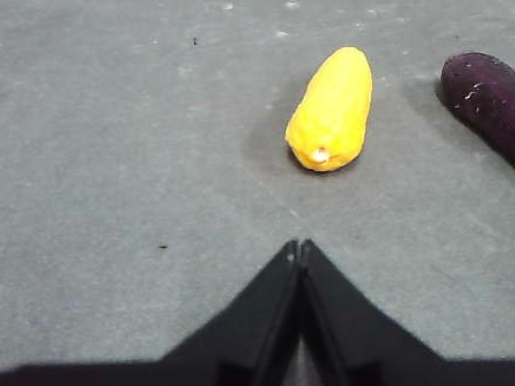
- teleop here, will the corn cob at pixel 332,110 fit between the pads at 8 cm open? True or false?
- true
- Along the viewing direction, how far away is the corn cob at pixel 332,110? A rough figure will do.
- 31 cm
